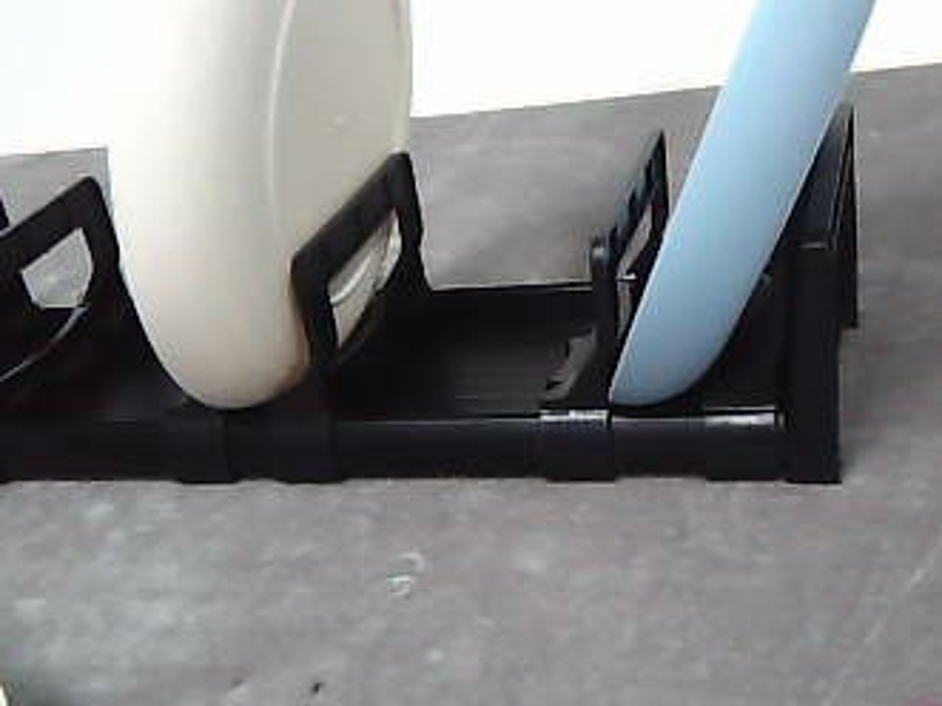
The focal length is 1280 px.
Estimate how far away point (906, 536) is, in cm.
35.9
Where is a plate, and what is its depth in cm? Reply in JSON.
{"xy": [772, 112], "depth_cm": 30.5}
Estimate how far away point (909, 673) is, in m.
0.31
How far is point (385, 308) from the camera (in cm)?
48.2
